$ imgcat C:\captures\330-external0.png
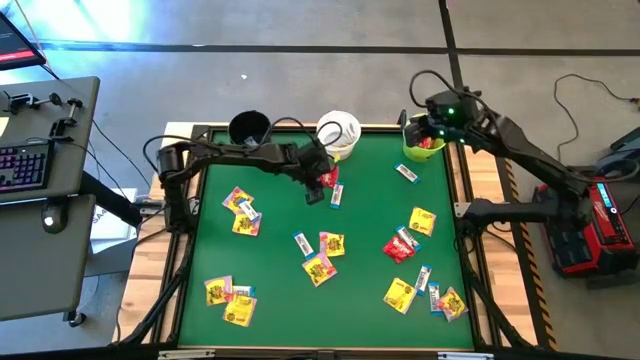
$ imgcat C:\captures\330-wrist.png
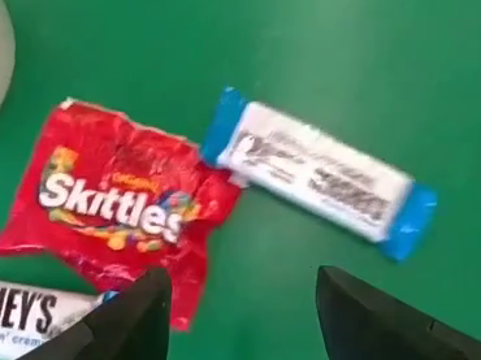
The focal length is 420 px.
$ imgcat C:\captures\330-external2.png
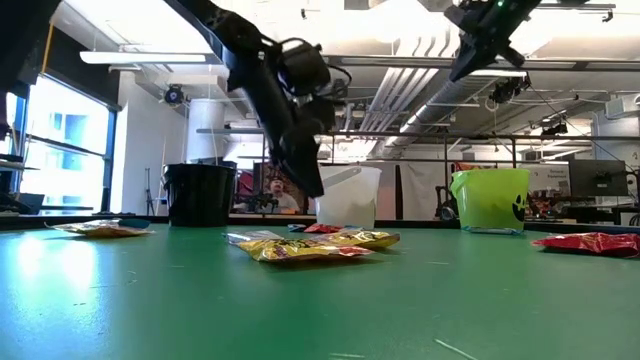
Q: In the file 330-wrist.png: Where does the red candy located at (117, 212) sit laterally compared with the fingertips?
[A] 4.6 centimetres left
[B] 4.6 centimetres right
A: A
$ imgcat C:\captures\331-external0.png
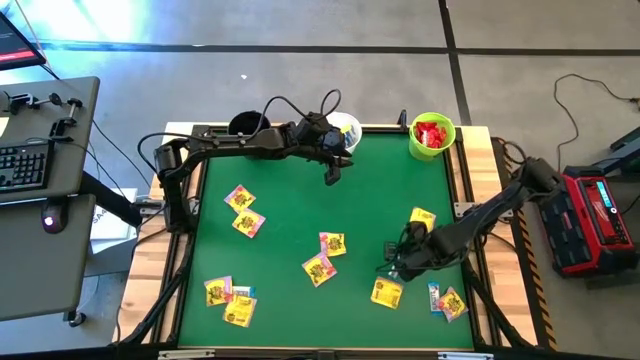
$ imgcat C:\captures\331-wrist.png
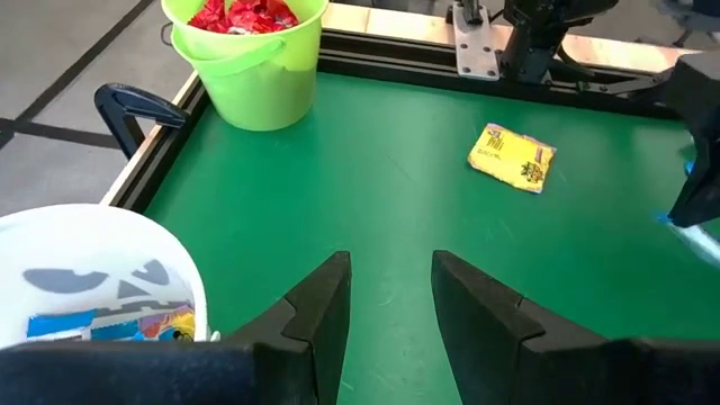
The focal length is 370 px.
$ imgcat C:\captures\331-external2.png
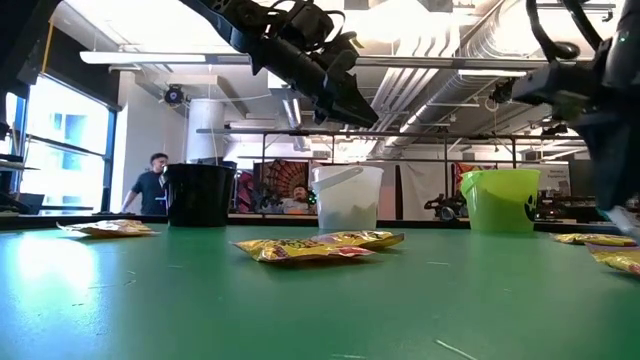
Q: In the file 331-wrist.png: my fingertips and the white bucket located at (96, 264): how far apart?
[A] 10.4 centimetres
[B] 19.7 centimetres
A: B
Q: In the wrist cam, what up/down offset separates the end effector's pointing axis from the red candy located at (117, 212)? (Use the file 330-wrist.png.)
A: 0.1 centimetres up
